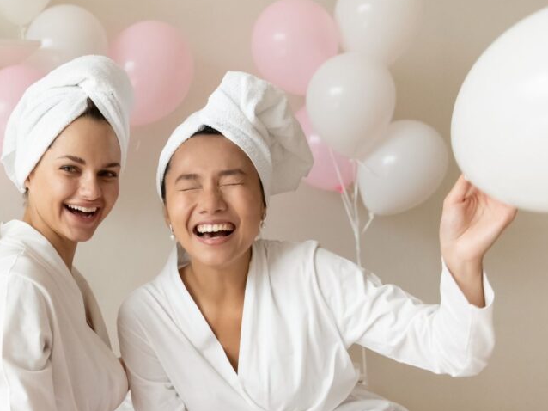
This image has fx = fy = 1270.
range the white balloon at pixel <351, 102> to the pink balloon at pixel <155, 67>: 1.4 ft
far object the pink balloon at pixel <155, 67> vs the smiling woman with white towel turban at pixel <36, 342>: the pink balloon
the white balloon at pixel <351, 102> depth from viewpoint: 8.6 ft
